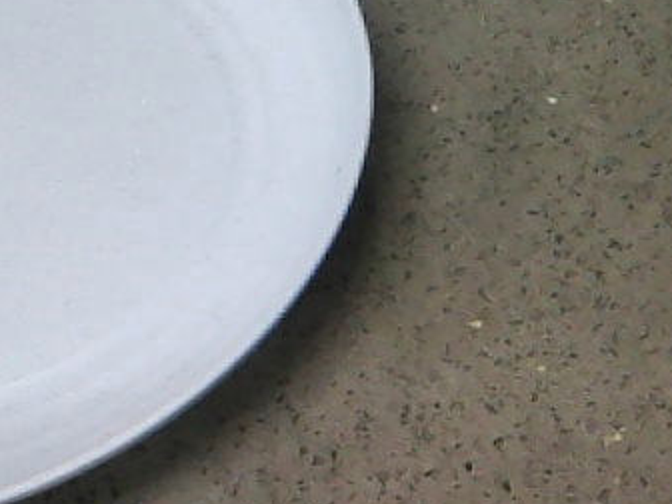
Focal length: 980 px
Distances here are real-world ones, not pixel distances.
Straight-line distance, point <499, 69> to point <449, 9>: 3 cm.
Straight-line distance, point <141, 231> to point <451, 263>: 8 cm.
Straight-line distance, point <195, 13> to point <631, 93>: 13 cm.
